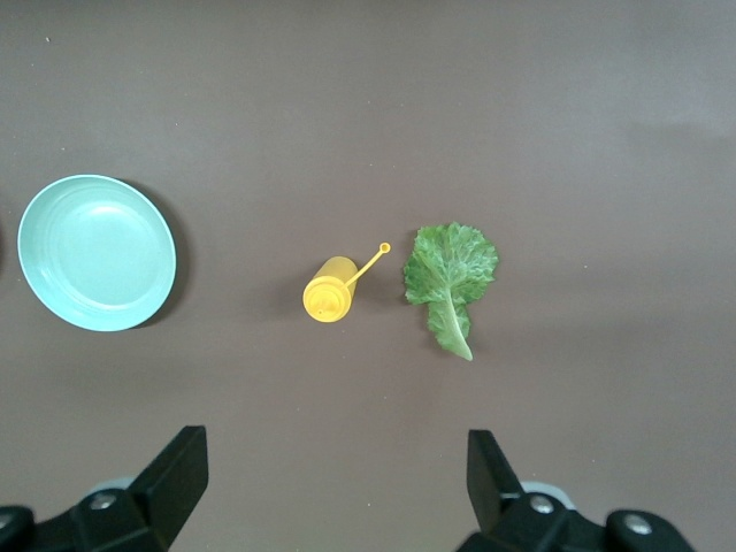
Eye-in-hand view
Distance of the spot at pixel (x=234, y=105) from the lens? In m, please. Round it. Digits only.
0.54
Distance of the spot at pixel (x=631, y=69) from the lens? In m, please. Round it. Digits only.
0.52
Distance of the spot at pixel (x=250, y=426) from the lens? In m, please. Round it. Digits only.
0.62
